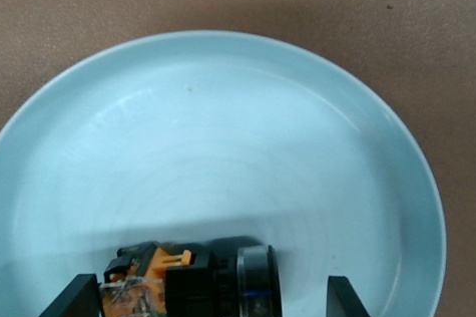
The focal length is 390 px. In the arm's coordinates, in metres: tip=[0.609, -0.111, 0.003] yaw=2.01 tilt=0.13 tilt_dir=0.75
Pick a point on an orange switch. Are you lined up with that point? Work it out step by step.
Orange switch: pixel (175, 305)
Going straight down, the gripper lands at: (212, 296)
Error right in the picture ≈ -0.012 m
Error up in the picture ≈ 0.011 m, ignoring height (the point only appears below the landing spot because of the viewpoint)
Picture right, in the arm's axes = (cos(yaw), sin(yaw)) = (cos(2.01), sin(2.01)) = (-0.425, 0.905)
Picture up, in the arm's axes = (-sin(yaw), cos(yaw)) = (-0.905, -0.425)
Move = error right × picture right + error up × picture up = -0.012 × (-0.425, 0.905) + 0.011 × (-0.905, -0.425) = (-0.005, -0.016) m
Target = tip + move = (0.609, -0.111) + (-0.005, -0.016) = (0.604, -0.127) m
Length of the move = √((-0.005)² + (-0.016)²) = 0.017 m
Lined up (within 0.02 m)? 0.017 < 0.02, so yes
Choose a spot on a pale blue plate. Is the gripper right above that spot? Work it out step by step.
Pale blue plate: pixel (213, 124)
Going straight down, the gripper lands at: (212, 296)
Error right in the picture ≈ 0.003 m
Error up in the picture ≈ 0.074 m
Picture right, in the arm's axes = (cos(yaw), sin(yaw)) = (cos(2.01), sin(2.01)) = (-0.425, 0.905)
Picture up, in the arm's axes = (-sin(yaw), cos(yaw)) = (-0.905, -0.425)
Move = error right × picture right + error up × picture up = 0.003 × (-0.425, 0.905) + 0.074 × (-0.905, -0.425) = (-0.068, -0.029) m
Target = tip + move = (0.609, -0.111) + (-0.068, -0.029) = (0.541, -0.140) m
Length of the move = √((-0.068)² + (-0.029)²) = 0.074 m
Lined up (within 0.02 m)? 0.074 ≥ 0.02, so no
